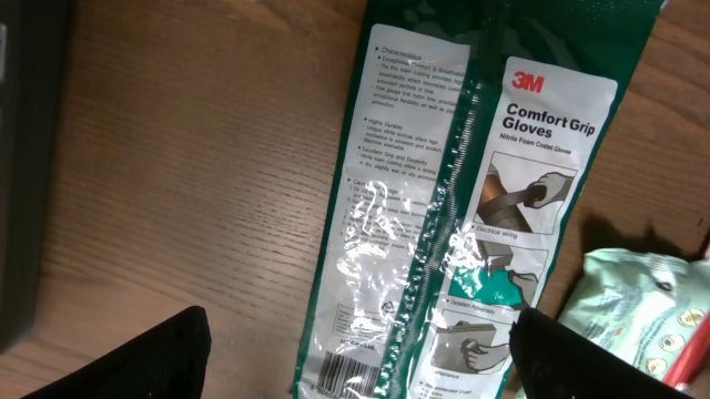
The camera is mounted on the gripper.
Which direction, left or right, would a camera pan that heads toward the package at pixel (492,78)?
right
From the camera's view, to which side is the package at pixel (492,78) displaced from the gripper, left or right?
right
